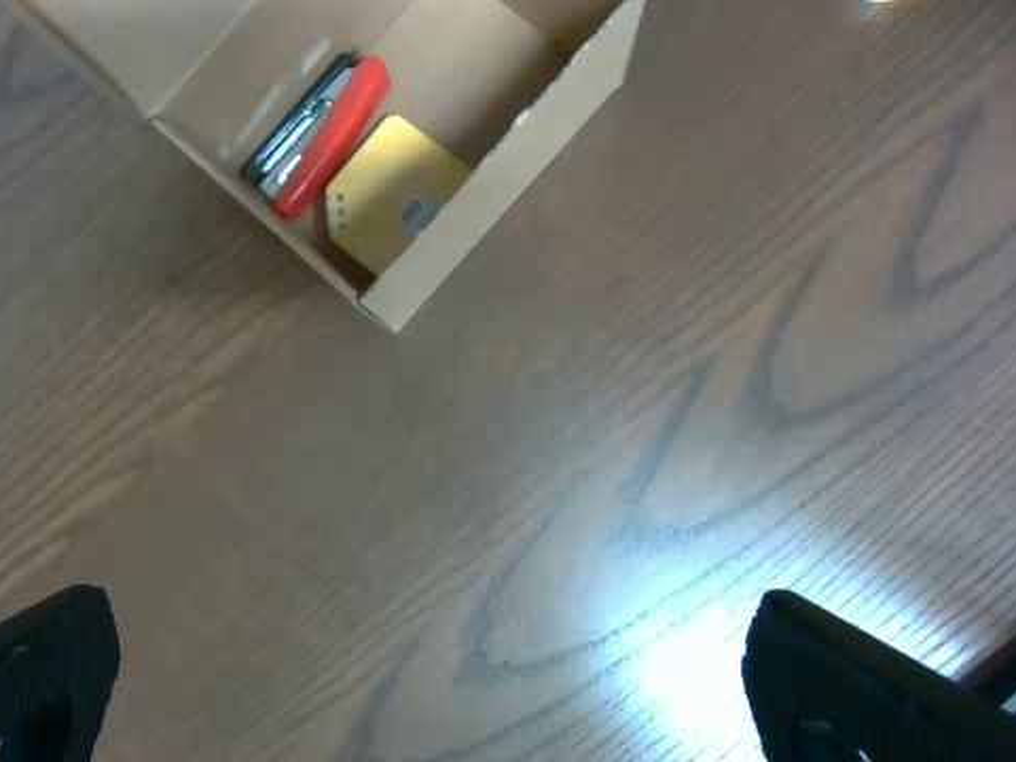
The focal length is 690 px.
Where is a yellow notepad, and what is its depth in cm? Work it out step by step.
Pixel: (403, 176)
Edges: (343, 249), (433, 139)
Span in the image = √((433 − 343)² + (249 − 139)²) = 142 px
Physical span ≈ 8.0 cm
Depth = focal length × physical span ÷ span in the image = 690 × 8.0 ÷ 142 = 38.9 cm
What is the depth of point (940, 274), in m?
0.357
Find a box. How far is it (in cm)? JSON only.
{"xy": [506, 66], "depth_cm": 39.8}
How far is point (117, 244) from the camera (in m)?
0.427
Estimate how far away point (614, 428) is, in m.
0.376
